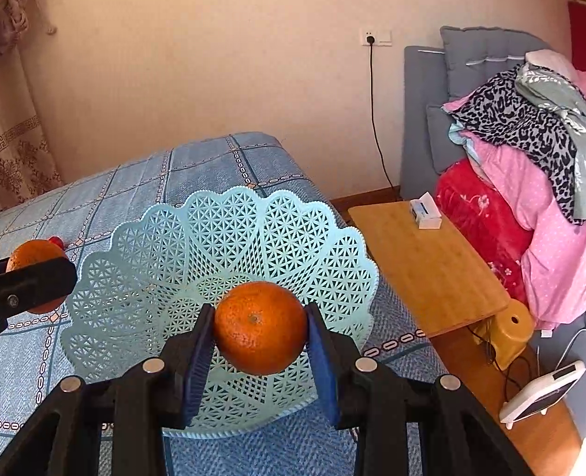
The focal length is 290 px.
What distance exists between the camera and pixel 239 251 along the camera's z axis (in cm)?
26.0

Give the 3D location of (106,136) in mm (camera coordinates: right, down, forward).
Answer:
(-786, -445, 981)

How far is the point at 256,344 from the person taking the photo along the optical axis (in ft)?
0.31

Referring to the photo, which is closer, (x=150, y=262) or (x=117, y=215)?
(x=150, y=262)

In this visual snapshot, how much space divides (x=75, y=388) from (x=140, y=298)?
0.550 feet

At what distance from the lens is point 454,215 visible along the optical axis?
1.12m

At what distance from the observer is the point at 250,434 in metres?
0.14

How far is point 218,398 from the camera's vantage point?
150 millimetres

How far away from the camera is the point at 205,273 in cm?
25.0

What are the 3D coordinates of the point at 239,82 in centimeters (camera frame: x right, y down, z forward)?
(-20.8, -64.6, 104.3)

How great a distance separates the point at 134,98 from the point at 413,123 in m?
1.30

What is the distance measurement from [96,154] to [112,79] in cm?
35.0

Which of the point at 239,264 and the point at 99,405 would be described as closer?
the point at 99,405

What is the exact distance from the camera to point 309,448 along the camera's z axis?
0.14 m

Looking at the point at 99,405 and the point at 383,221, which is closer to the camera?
the point at 99,405

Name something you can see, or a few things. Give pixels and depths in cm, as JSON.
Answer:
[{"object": "wooden side table", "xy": [435, 266], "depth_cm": 83.8}]

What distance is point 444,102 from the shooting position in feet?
3.84

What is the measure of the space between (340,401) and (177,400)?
4.5 cm
